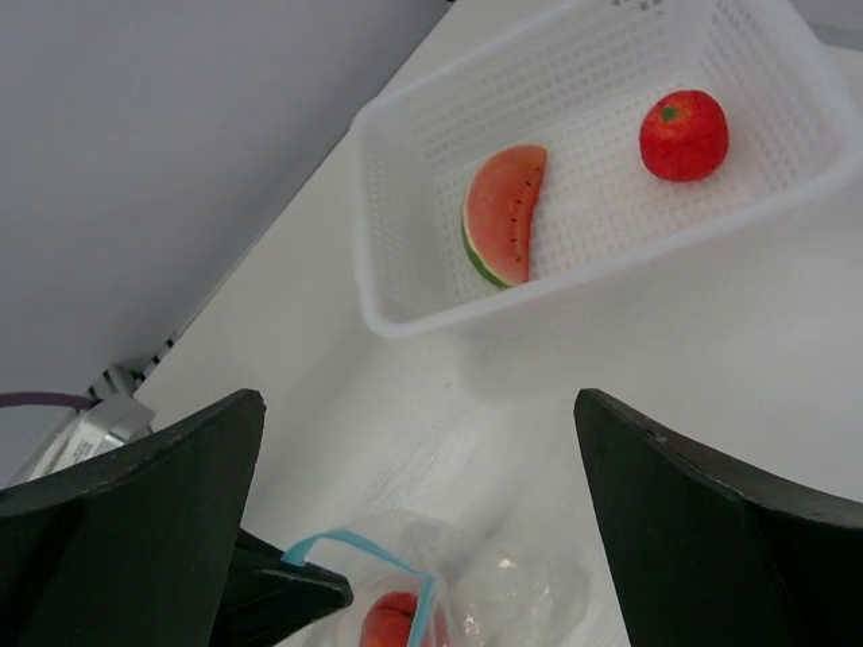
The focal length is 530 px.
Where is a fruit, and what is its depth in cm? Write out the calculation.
Position in the image: (684, 131)
Endpoints: (685, 90), (685, 181)
Apparent size = 181 − 90 = 91 px
Physical size ≈ 6.7 cm
Distance from the camera = focal length × physical size / apparent size = 530 × 6.7 / 91 = 39.0 cm
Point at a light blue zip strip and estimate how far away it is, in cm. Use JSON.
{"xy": [291, 556], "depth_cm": 30.8}
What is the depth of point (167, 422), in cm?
62.2
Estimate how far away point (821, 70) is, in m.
0.328
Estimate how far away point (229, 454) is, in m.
0.124
